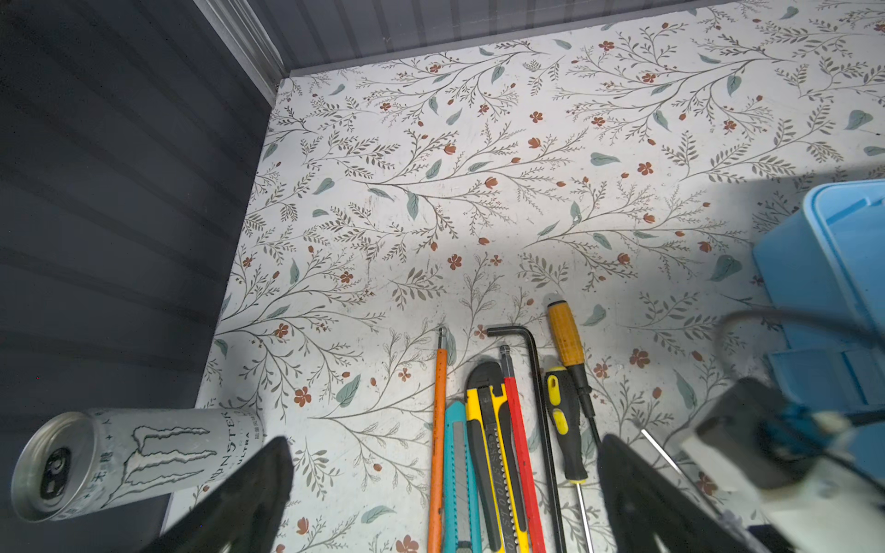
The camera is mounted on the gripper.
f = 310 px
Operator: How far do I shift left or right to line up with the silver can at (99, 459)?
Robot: For the silver can: 7.9in left.
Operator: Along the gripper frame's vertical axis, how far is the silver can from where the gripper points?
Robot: Move 3.3in down.
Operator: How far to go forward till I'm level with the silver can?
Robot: Approx. 2.3in.
